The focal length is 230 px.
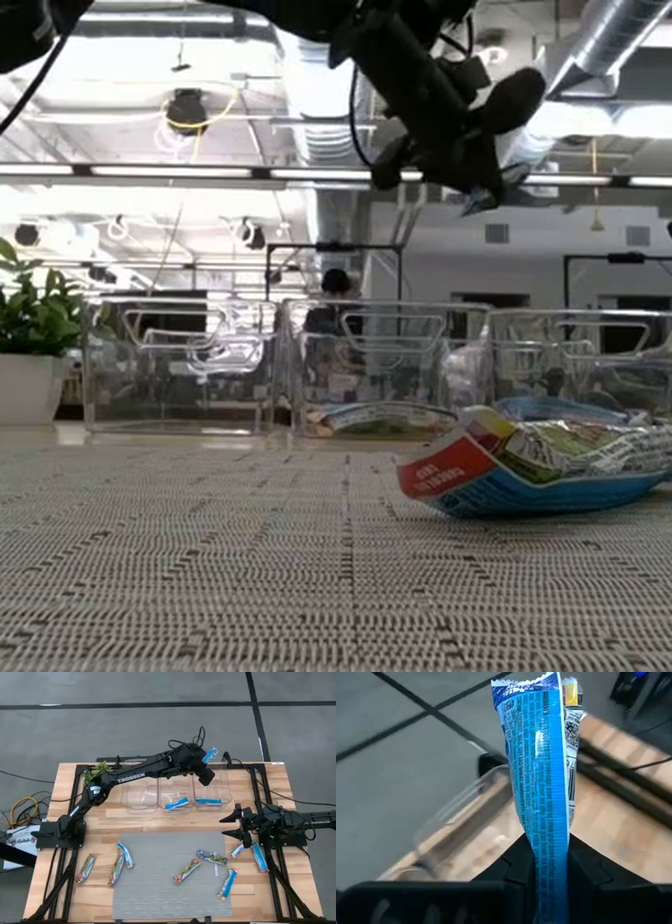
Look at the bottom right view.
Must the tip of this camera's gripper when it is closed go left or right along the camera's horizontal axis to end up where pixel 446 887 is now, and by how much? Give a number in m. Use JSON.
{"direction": "left", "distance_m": 0.030}

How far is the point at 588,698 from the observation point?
202.9 cm

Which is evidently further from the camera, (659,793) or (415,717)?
(415,717)

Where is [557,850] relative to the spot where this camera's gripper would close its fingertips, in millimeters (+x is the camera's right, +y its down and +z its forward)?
(-2, -1, -27)

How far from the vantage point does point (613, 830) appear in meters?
0.37

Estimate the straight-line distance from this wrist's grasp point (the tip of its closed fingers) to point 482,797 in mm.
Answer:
277

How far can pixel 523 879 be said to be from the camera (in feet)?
0.20

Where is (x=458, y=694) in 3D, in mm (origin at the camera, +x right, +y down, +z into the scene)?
(-398, -910, 2050)

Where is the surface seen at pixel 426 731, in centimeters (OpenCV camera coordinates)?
(-57.7, -49.4, 176.1)

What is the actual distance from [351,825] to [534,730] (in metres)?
1.51

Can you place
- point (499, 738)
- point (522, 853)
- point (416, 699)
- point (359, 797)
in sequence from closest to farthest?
point (522, 853) → point (359, 797) → point (499, 738) → point (416, 699)

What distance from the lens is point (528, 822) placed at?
8.6cm

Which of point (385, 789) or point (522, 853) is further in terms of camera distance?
point (385, 789)

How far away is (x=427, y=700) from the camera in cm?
199.3

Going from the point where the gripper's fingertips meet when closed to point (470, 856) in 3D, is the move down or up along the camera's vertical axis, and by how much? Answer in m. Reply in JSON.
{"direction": "down", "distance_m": 0.068}

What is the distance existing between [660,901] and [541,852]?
0.05 metres

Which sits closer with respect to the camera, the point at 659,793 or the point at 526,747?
the point at 526,747

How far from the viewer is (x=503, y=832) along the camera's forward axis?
365 millimetres

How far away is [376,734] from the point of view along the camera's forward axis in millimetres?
1732

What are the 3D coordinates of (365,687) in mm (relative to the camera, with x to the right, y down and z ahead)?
(-1182, -945, 2066)

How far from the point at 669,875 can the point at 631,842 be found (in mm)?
72

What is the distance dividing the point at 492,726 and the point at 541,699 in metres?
1.81

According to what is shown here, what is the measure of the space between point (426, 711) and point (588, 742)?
1.75 m

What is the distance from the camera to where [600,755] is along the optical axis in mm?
446

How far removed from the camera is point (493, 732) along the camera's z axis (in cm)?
176.9

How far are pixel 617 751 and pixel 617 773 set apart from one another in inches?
3.10

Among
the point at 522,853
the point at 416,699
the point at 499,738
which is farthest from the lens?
the point at 416,699
